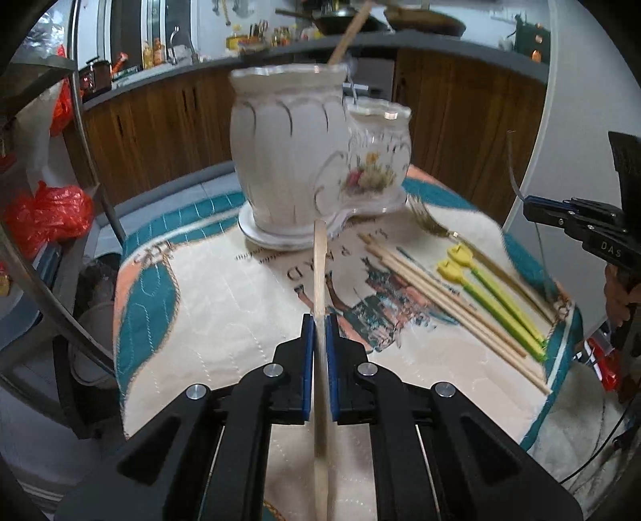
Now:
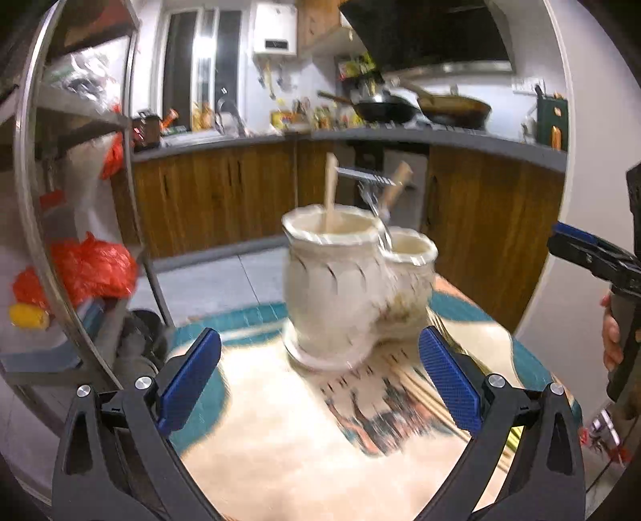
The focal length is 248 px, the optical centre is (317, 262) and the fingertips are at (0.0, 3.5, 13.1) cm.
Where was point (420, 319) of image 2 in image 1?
[398, 197]
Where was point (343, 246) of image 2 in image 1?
[297, 75]
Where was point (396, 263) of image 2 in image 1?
[365, 117]
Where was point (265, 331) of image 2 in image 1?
[220, 220]
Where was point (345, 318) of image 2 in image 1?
[307, 169]
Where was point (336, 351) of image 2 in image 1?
[301, 223]
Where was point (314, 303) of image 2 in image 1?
[268, 154]
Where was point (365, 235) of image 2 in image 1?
[325, 66]
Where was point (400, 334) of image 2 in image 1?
[377, 208]
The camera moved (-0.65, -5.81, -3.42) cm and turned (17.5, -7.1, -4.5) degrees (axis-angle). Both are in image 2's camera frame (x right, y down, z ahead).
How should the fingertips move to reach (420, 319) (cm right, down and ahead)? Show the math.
In image 1: (398, 197)
Lens distortion: too large to triangulate
Depth by eye ≈ 27.2 cm
Right of the camera ≈ 12.3 cm
Down from the camera ≈ 6.8 cm
From the fingertips = (right, down, depth) - fingertips = (12.3, 6.8, 27.2) - (0.0, 3.5, 13.1) = (12.3, 3.3, 14.1) cm
Between the fingers? no
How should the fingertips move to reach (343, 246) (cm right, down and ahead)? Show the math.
In image 1: (297, 75)
Lens distortion: too large to triangulate
Depth by eye ≈ 17.7 cm
Right of the camera = (x - centre x) · depth / focal length = (343 - 317) · 17.7 / 248 = 1.9 cm
Down from the camera = (y - centre y) · depth / focal length = (246 - 262) · 17.7 / 248 = -1.1 cm
From the fingertips = (right, down, depth) - fingertips = (1.9, -1.1, 17.7) - (0.0, 3.5, 13.1) = (1.9, -4.6, 4.6) cm
Between the fingers? no
